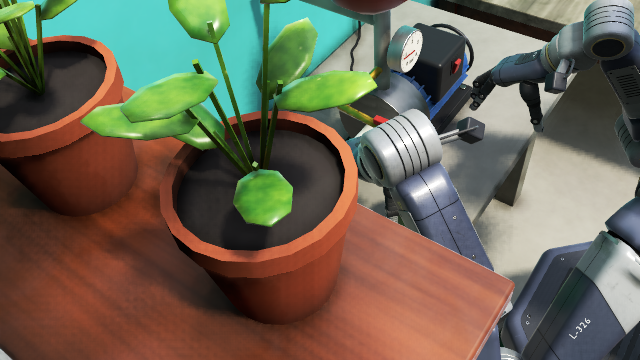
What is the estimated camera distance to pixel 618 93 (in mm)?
919

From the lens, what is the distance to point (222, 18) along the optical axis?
9.90 inches

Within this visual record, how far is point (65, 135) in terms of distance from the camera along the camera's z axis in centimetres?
33.0

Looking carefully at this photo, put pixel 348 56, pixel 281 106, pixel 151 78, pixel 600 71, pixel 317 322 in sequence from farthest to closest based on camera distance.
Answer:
pixel 600 71
pixel 348 56
pixel 151 78
pixel 317 322
pixel 281 106

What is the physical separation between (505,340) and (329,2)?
760 millimetres

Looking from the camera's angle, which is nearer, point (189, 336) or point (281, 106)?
point (281, 106)

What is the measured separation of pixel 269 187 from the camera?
9.43 inches

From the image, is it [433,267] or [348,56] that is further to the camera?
[348,56]

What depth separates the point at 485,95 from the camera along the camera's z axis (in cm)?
101.3

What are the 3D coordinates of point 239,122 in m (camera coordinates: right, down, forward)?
(-0.037, -0.027, 0.271)

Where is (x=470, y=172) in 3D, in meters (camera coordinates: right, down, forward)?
(0.285, -0.014, 1.112)

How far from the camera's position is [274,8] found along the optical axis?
3.763ft

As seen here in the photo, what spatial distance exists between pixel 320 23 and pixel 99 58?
0.97 m

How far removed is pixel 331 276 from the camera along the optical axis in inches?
12.43

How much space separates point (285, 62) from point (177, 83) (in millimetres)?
82

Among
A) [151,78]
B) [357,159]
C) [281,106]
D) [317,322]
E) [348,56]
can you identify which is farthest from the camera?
[348,56]

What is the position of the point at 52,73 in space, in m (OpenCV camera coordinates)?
(-0.170, -0.068, 0.372)

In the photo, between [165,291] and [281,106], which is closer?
[281,106]

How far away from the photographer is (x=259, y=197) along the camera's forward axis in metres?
0.23

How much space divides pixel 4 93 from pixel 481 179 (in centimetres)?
89.0

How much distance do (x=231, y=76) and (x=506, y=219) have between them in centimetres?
91.7

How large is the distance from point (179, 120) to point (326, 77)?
2.54 inches

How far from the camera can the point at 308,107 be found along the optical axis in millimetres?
220
